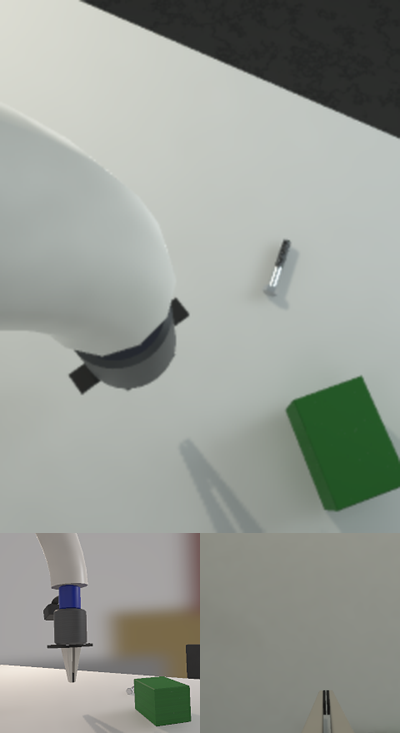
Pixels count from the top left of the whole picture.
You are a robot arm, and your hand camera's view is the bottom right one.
Q1. From this vantage point, how far off is the spot at (243,597)? Tell me briefly.
A1. 6.9 inches or so.

Q2. From the camera, how far is the spot at (367,676)? Answer in a sentence.
A2. I'd estimate 6.8 inches.

Q3. Please tell me the depth of the spot at (244,675) as seen from the camera. Answer in a sentence.
A3. It's 7.6 inches away.

